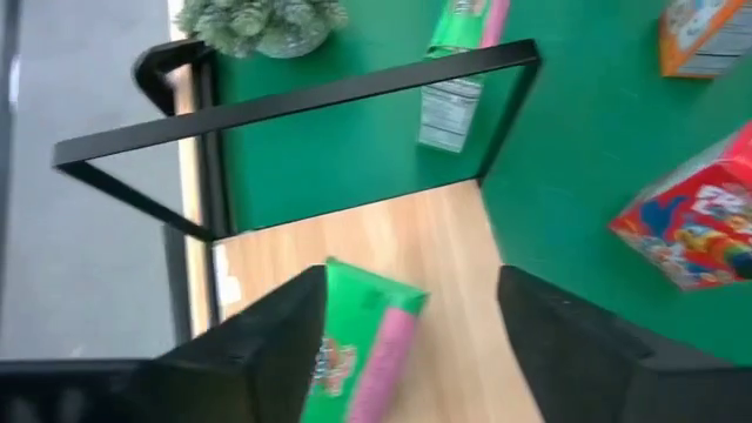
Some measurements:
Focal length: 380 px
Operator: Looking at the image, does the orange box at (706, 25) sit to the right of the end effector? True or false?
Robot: True
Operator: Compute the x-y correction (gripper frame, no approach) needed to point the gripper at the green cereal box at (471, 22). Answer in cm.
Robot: To center the green cereal box at (471, 22) on the tool axis, the gripper moves 4.3 cm to the right and 8.5 cm up.
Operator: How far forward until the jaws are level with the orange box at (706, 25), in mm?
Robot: Counting only the direction the gripper points, the orange box at (706, 25) is ahead of the jaw tips by 232 mm.
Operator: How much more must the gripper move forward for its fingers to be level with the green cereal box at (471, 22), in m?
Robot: Along the gripper's pointing direction, the green cereal box at (471, 22) lies ahead of the fingertips by 0.147 m.
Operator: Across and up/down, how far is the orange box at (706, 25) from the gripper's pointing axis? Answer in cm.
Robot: To line the gripper up with the orange box at (706, 25) in its own frame, it should move 24.5 cm to the right and 9.4 cm up.
